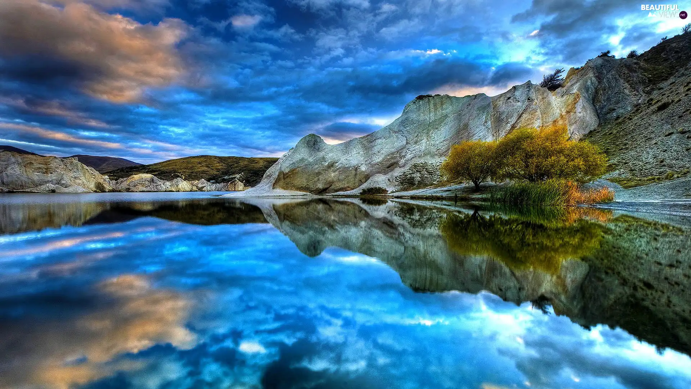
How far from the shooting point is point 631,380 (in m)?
2.42

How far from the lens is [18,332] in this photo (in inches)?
124

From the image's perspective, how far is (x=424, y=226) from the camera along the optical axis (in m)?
11.5

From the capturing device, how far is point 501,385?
2.39 meters

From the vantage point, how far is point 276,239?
29.9ft

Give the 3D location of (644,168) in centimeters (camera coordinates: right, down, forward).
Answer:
(2912, -250, 3055)

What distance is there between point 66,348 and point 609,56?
67.6 metres

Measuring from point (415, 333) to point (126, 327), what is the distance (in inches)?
119

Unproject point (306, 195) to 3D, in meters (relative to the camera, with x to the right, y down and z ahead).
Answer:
(-5.44, 0.18, 43.75)

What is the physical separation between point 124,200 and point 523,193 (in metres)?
41.1

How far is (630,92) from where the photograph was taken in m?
43.2

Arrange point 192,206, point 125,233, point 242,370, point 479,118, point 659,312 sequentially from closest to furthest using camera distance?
1. point 242,370
2. point 659,312
3. point 125,233
4. point 192,206
5. point 479,118

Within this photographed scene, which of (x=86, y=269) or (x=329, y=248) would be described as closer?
(x=86, y=269)

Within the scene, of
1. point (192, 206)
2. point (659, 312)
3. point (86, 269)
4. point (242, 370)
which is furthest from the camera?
point (192, 206)

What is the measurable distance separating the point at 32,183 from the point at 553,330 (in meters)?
96.4

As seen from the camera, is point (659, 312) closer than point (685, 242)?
Yes

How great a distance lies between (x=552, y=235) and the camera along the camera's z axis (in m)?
8.95

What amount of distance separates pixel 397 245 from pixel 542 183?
2074 centimetres

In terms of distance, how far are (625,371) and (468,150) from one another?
1278 inches

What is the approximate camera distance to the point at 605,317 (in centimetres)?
350

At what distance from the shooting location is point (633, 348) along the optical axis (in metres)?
2.83

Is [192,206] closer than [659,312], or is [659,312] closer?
[659,312]

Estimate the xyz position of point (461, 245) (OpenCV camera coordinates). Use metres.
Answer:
(2.82, 1.23, 7.61)
